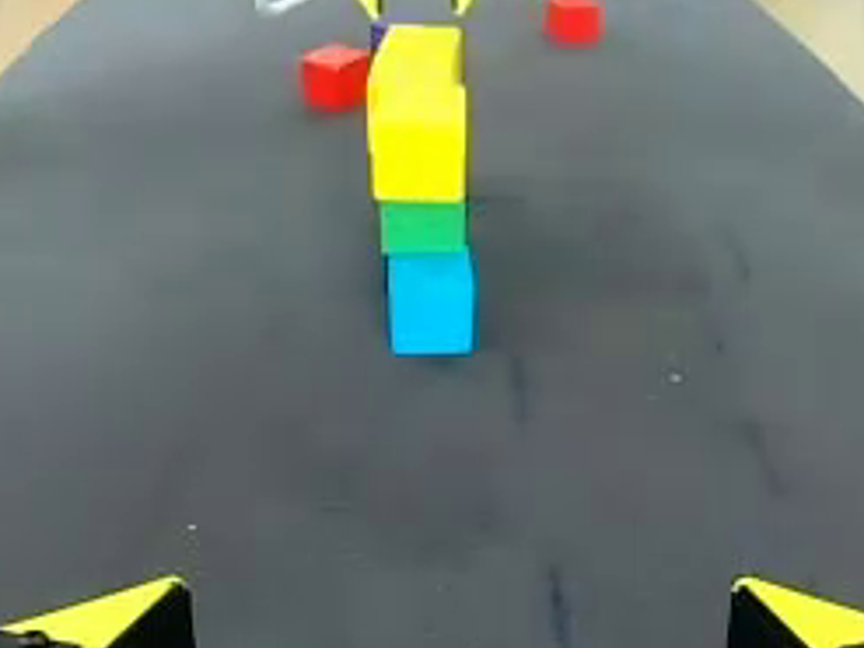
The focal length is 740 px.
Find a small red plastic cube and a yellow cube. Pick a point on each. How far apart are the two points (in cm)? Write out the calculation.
Small red plastic cube: pixel (337, 68), depth ≈ 40.6 cm
Yellow cube: pixel (414, 120), depth ≈ 22.9 cm
Gap across the image ≈ 10.7 cm
Depth gap = 40.6 - 22.9 = 17.7 cm
Total distance = sqrt(gap across the image^2 + depth gap^2) = sqrt(10.7^2 + 17.7^2) = 20.7 cm
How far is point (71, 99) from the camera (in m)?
0.436
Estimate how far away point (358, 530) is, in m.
0.218
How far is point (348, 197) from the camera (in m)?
0.351
